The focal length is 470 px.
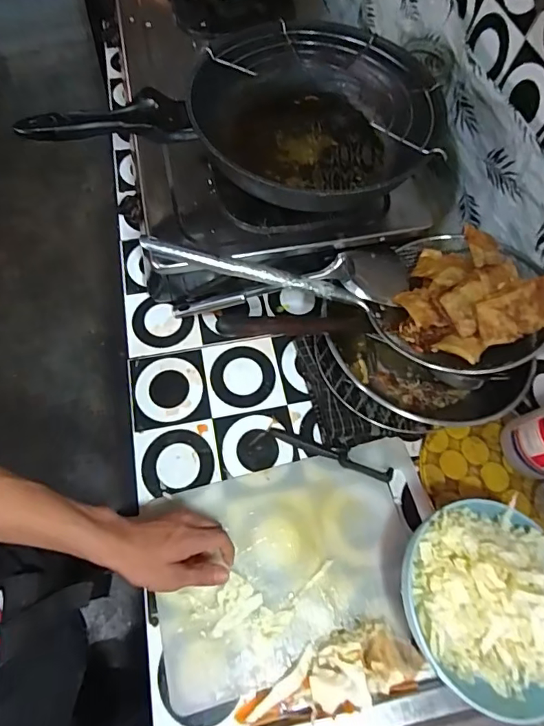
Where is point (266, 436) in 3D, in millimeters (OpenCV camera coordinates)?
(-11, 81, 615)

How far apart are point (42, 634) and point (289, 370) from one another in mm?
378

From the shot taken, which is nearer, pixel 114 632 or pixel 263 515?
pixel 263 515

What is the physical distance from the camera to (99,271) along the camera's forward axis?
151.9 centimetres

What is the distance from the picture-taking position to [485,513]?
1.772 ft

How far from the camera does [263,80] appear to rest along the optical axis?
0.60m

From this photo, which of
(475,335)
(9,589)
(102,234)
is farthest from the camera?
(102,234)

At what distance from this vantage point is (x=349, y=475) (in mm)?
600

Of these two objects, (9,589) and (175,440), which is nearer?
(9,589)

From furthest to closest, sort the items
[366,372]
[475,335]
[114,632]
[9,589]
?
[114,632] > [366,372] > [475,335] > [9,589]

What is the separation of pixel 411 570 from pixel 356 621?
3.49 inches

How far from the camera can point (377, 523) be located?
0.58 m

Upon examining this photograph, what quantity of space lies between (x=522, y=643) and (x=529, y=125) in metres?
0.53

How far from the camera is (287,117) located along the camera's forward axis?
2.139 feet

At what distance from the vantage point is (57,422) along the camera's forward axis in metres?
1.34

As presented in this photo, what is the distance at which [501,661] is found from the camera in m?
0.49

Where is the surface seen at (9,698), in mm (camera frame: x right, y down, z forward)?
(-202, 246, 392)

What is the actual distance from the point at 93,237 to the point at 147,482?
4.111ft

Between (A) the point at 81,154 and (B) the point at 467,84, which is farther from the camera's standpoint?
(A) the point at 81,154

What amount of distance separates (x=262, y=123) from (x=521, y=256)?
15.78 inches

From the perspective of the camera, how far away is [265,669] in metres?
0.53

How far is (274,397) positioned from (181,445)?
5.24 inches

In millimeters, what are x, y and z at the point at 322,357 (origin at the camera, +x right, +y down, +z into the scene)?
(61, -18, 619)
